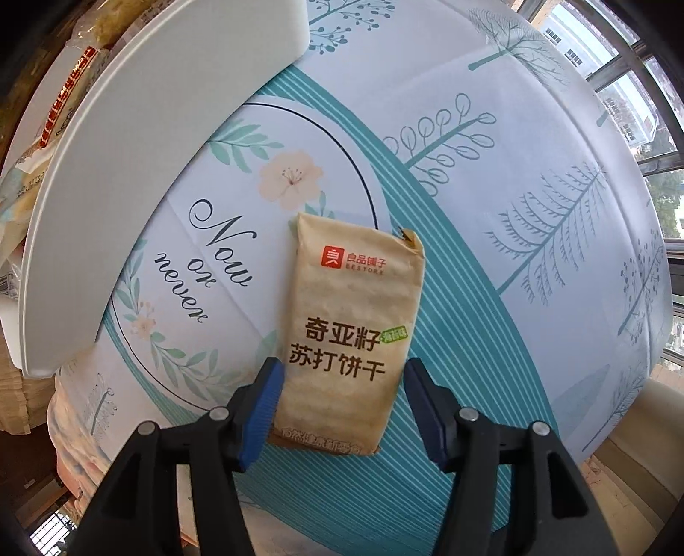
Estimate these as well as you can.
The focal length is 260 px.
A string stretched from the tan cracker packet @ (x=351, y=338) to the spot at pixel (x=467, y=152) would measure 0.113 m.
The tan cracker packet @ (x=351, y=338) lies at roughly 0.117 m from the camera.
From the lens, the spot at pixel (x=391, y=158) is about 0.116 m away.
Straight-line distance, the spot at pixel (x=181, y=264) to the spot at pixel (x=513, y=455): 0.179 m.
